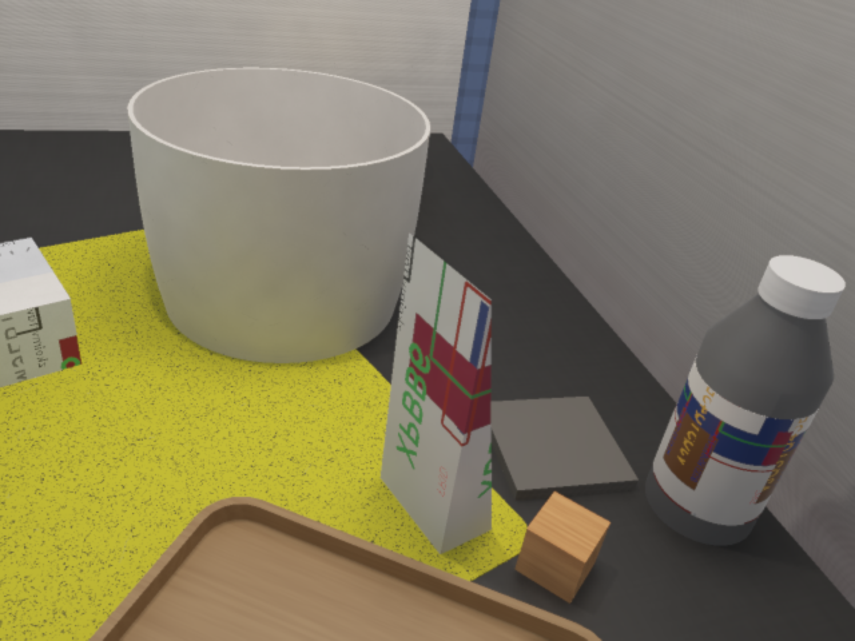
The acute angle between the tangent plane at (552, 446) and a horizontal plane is 0 degrees.
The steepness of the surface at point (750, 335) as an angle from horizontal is 62 degrees.
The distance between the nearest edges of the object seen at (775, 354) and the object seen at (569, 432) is 0.006 m.
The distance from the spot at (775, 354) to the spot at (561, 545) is 0.120 m.
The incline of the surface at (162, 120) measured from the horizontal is 89 degrees.
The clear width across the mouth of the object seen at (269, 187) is 0.166 m.
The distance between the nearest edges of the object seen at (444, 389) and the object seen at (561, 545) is 0.020 m.
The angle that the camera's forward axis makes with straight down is 56 degrees.
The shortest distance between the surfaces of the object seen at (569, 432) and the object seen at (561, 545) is 0.020 m.
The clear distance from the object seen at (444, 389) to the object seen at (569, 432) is 0.023 m.
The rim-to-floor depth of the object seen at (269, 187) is 0.123 m.
